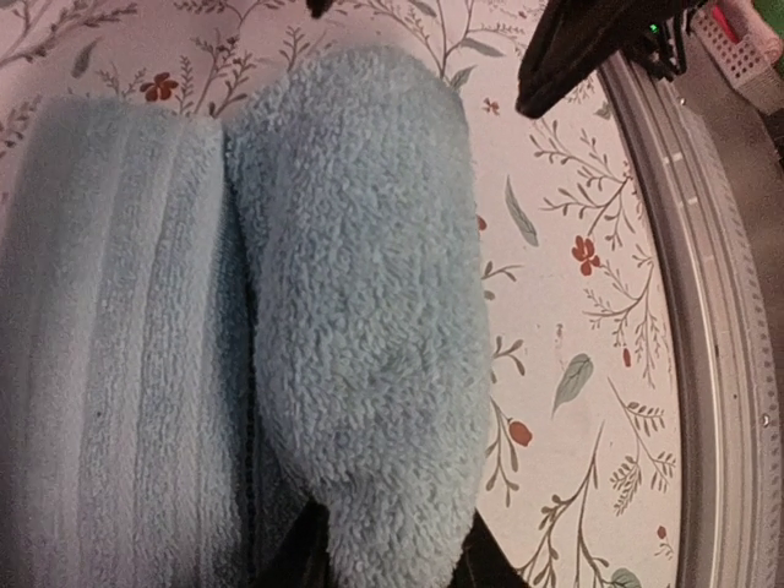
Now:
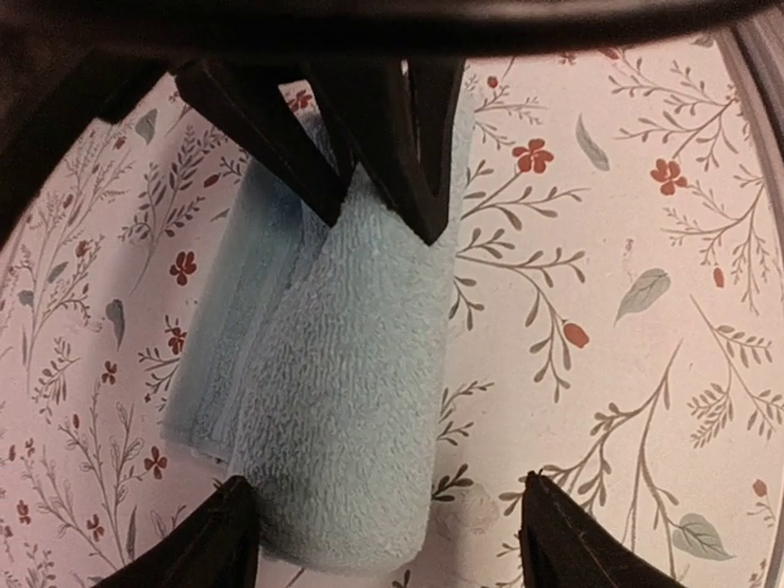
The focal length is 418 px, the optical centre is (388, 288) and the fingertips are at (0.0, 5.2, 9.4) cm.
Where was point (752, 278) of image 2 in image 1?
[649, 355]
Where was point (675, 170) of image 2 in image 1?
[590, 249]
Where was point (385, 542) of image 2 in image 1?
out of view
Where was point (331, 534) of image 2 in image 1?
out of view
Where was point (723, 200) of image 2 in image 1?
[626, 280]
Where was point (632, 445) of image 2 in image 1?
[572, 528]
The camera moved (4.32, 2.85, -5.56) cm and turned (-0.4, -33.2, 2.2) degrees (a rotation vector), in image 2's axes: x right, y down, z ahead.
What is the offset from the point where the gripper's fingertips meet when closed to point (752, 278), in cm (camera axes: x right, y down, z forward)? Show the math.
In image 1: (649, 355)
Lens distortion: significant, but it mostly cancels in the depth
With the camera's turn undone = (649, 355) rotated by (0.4, 33.2, -2.2) degrees = (1298, 391)
Parallax in x = 1298 − 752 = 546 px
Pixels from centre = 1298 − 388 = 910 px
Depth = (focal length × move right − pixels from centre × move ahead) / parallax = (418 × 4.32 − 910 × (-5.56)) / 546 = (1805.76 − (-5059.6)) / 546 = 6865.36 / 546 = 12.6 cm
Right of the camera ≈ 14.9 cm
Down from the camera ≈ -0.4 cm
Offset = (right, down, depth) − fingertips = (14.9, -0.4, 12.6) − (0.0, 5.2, 9.4) = (14.9, -5.6, 3.2) cm
Is that point where the fingertips would close? no
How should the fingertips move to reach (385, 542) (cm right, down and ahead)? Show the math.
In image 1: out of view, so can't triangulate
Estimated depth ≈ 8.9 cm
Right of the camera ≈ -0.1 cm
Down from the camera ≈ 6.2 cm
Offset = (right, down, depth) − fingertips = (-0.1, 6.2, 8.9) − (0.0, 5.2, 9.4) = (-0.1, 1.0, -0.5) cm
Is that point where the fingertips would close? yes
